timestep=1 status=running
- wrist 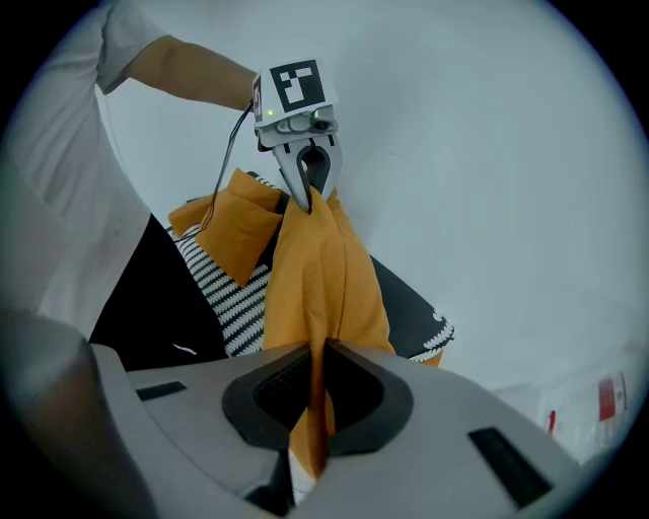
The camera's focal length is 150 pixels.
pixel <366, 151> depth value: 45 centimeters.
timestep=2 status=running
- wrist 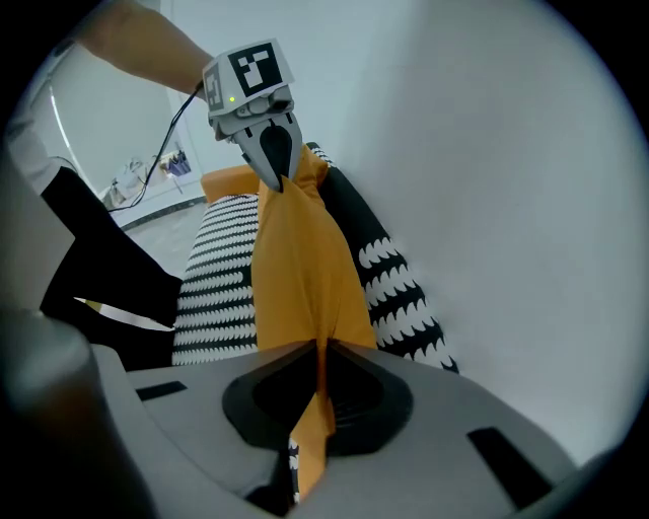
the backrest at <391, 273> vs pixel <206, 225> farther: Pixel <206, 225>.
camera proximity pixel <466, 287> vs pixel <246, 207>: Pixel <466, 287>.
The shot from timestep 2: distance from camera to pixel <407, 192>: 25 centimeters.
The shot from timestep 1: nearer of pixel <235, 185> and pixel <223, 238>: Pixel <223, 238>.
